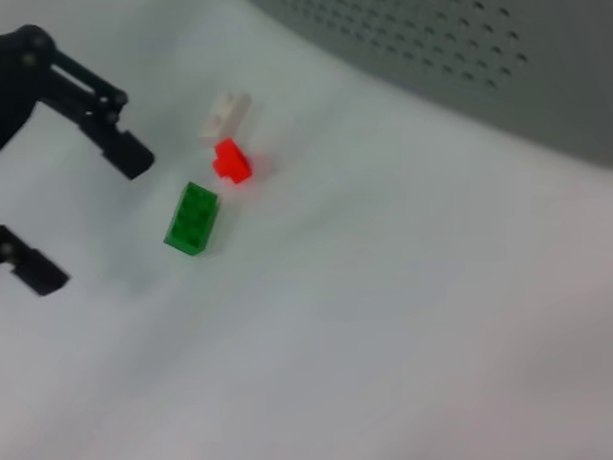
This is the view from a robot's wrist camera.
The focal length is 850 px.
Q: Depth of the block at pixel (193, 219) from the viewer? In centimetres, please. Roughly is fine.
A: I'd say 40 cm.
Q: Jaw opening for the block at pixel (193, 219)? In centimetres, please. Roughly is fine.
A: I'd estimate 2 cm.
